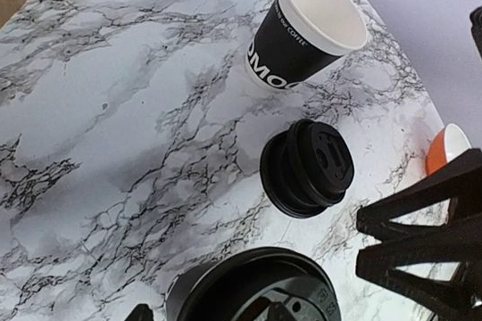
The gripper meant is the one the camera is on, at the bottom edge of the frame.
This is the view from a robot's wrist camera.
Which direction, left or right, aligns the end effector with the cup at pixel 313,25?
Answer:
Right
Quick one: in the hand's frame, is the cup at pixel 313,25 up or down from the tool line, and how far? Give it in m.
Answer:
0.095 meters up
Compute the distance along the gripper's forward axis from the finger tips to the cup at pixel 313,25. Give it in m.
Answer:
0.163 meters
